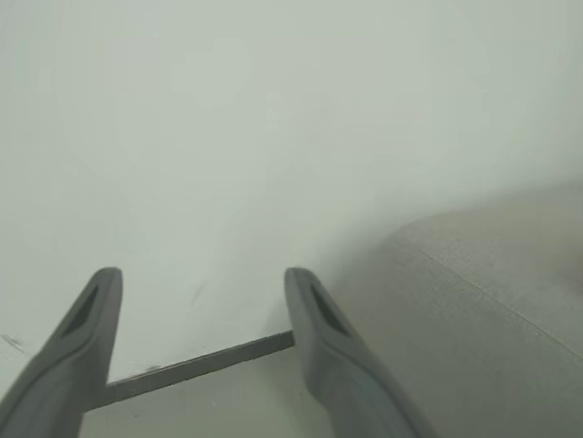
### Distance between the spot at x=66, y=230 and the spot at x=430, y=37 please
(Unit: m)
approx. 0.505 m

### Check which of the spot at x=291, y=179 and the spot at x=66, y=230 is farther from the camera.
the spot at x=291, y=179

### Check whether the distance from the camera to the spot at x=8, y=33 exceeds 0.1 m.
yes

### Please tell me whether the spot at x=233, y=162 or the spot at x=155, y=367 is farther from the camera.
the spot at x=155, y=367

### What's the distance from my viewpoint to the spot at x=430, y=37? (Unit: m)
approx. 0.562 m

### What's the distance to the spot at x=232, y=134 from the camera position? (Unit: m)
approx. 0.466 m

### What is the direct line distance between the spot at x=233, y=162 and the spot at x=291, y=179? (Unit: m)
approx. 0.099 m

